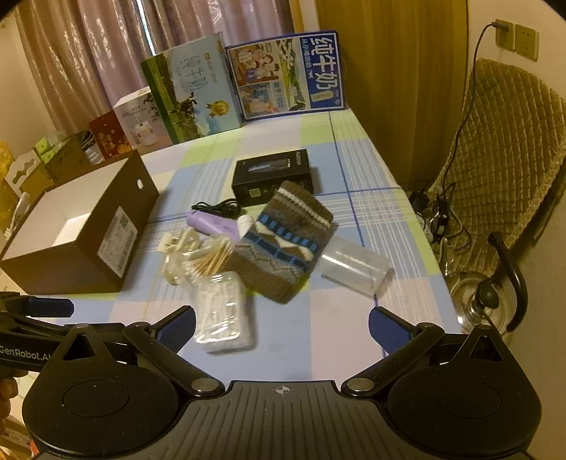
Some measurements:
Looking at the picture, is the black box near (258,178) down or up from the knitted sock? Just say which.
up
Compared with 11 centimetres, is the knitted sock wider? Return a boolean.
false
